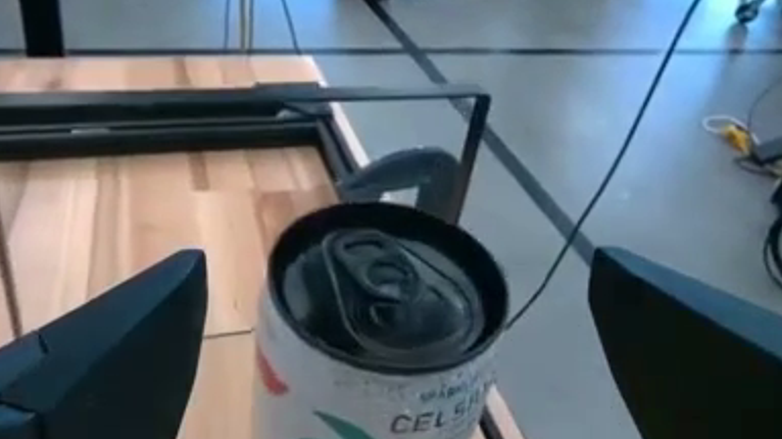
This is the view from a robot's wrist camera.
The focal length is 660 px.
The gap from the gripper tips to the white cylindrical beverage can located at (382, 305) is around four centimetres.
